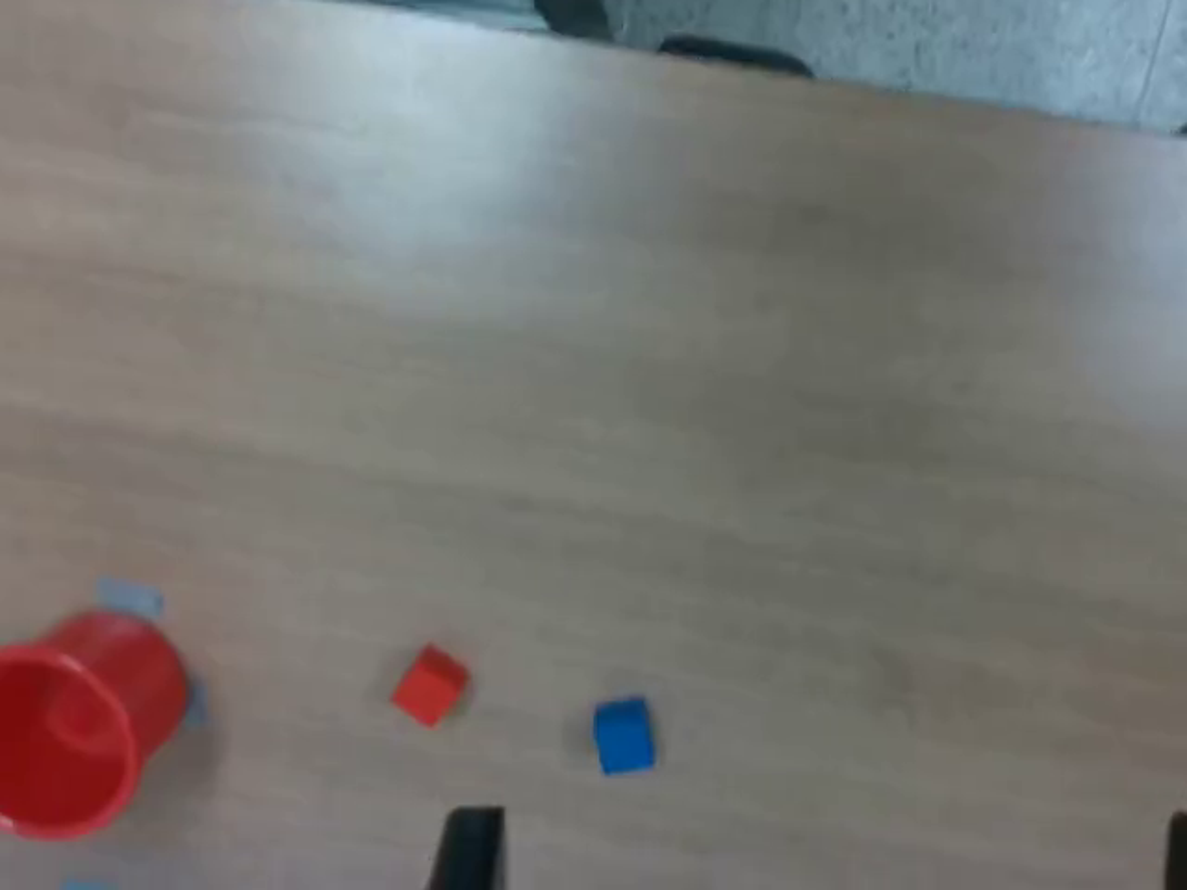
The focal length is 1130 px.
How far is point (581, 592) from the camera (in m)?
0.55
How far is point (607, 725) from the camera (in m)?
0.54
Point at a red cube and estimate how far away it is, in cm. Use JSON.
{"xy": [434, 681], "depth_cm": 54.0}
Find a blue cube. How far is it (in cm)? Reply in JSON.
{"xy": [624, 740], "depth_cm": 54.0}
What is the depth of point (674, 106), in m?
0.50
